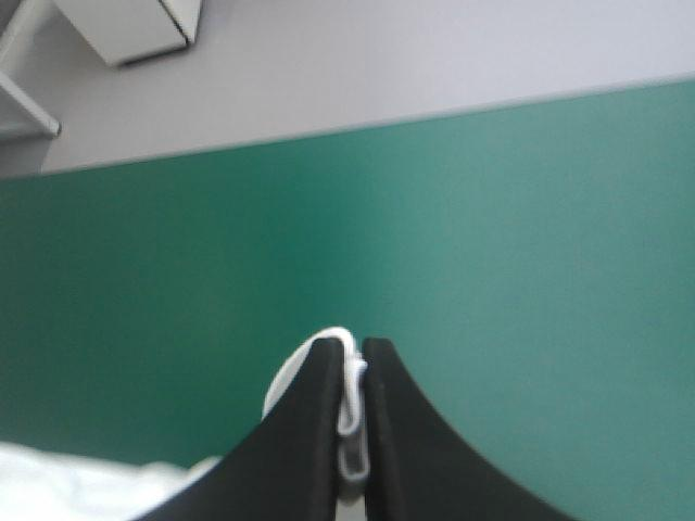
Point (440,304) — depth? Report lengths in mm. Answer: Seen from the camera, point (440,304) lies at a depth of 317 millimeters.
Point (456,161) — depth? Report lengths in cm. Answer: From the lens, point (456,161) is about 36.8 centimeters away.
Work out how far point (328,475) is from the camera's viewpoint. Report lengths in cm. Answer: Looking through the camera, point (328,475) is about 7.1 centimeters away.
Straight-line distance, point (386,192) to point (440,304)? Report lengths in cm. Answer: Between point (386,192) and point (440,304), the distance is 9.3 centimeters.
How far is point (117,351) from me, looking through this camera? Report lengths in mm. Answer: Relative to the camera, point (117,351) sits at a depth of 371 millimeters.
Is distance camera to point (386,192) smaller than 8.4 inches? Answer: no
